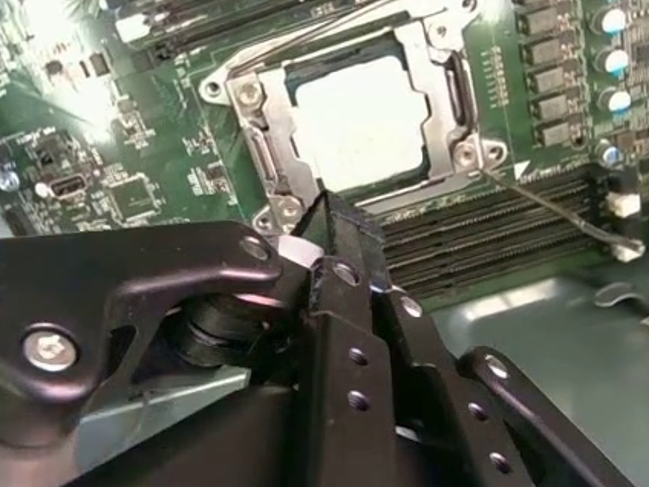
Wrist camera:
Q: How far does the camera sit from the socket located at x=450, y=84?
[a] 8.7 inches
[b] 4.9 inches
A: [a]
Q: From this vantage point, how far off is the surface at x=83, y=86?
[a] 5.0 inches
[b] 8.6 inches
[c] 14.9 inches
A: [b]
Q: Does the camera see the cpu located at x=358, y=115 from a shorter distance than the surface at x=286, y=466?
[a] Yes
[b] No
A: [b]
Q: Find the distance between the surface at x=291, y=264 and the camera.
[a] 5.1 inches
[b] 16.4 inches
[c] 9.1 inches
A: [a]
